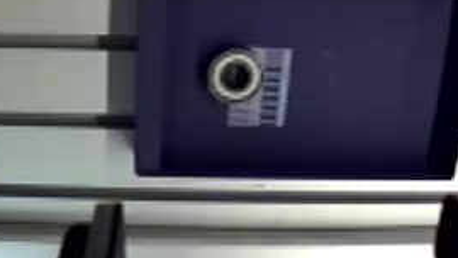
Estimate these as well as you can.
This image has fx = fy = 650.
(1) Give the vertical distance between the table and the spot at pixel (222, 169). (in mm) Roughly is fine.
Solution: 17
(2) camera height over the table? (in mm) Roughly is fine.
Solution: 382
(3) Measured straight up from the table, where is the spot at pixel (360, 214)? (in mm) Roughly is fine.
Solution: 0
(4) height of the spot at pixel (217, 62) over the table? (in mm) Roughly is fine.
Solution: 16
